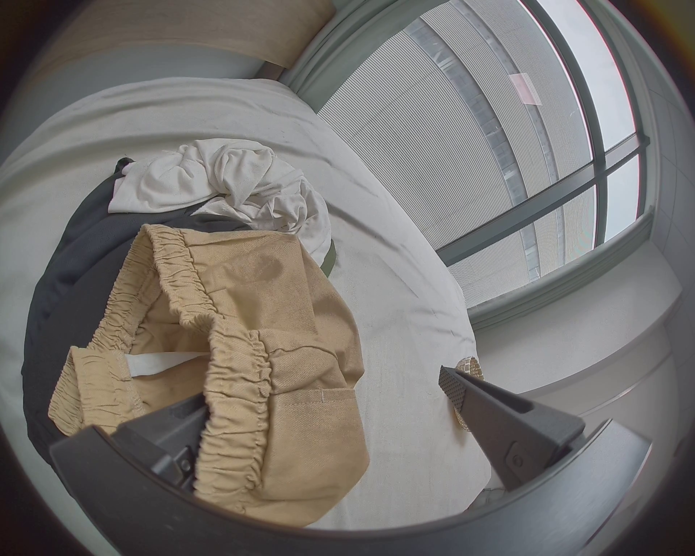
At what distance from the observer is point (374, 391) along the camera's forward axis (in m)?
0.299

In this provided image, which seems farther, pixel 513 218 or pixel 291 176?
pixel 513 218

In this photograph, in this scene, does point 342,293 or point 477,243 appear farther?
point 477,243

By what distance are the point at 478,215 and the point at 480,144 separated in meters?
0.515

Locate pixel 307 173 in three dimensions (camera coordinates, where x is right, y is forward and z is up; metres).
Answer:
(-0.099, 0.425, 0.261)

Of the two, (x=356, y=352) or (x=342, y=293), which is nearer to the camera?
(x=356, y=352)

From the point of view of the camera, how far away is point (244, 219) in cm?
20.7

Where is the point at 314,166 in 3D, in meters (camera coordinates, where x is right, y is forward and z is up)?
(-0.091, 0.468, 0.310)

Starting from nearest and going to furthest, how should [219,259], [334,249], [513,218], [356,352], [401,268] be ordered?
[219,259] → [356,352] → [334,249] → [401,268] → [513,218]

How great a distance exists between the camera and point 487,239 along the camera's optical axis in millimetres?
1163

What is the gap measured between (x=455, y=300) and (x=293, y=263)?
122.4cm

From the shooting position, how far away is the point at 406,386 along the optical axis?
367 millimetres

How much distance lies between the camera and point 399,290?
0.518 m

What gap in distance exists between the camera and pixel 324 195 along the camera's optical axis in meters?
0.432

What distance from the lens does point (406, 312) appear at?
498 mm

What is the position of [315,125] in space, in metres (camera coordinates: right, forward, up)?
(-0.135, 0.641, 0.639)

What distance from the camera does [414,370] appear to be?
0.412 meters

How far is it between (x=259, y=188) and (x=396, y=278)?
431mm

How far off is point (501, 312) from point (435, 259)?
1.145m

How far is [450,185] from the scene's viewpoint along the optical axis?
41.84 inches

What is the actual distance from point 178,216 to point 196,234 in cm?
4.9

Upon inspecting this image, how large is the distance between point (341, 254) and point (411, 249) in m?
0.499

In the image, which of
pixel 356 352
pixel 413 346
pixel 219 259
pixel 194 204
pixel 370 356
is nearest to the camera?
pixel 219 259
